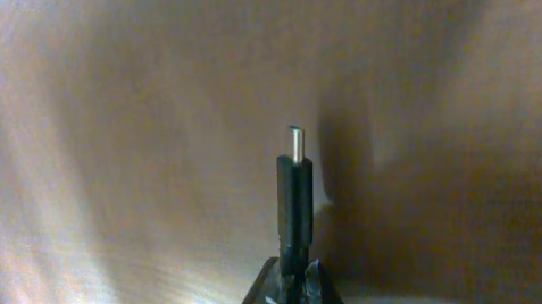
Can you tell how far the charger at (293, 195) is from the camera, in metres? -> 0.078
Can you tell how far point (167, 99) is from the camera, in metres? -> 0.126
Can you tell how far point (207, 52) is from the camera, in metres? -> 0.105
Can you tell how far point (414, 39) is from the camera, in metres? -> 0.064
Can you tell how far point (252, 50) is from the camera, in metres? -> 0.093
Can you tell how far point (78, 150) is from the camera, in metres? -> 0.198
